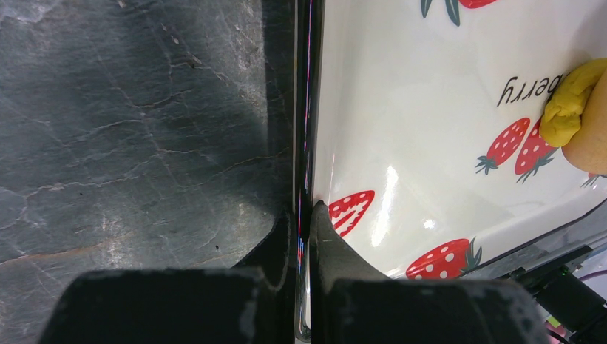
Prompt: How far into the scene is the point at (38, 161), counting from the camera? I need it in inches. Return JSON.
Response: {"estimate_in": 3.7}

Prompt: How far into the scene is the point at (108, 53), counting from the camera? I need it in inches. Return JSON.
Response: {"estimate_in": 3.4}

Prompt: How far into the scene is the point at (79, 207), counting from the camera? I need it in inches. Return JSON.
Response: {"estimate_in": 4.2}

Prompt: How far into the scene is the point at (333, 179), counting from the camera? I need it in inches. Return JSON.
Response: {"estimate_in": 5.9}

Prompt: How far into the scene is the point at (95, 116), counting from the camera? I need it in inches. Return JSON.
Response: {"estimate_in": 3.7}

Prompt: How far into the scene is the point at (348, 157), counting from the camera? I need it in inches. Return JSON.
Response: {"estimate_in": 5.7}

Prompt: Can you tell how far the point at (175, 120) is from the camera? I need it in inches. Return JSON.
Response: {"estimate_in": 4.1}

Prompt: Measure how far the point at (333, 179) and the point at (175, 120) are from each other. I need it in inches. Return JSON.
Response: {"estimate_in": 2.9}

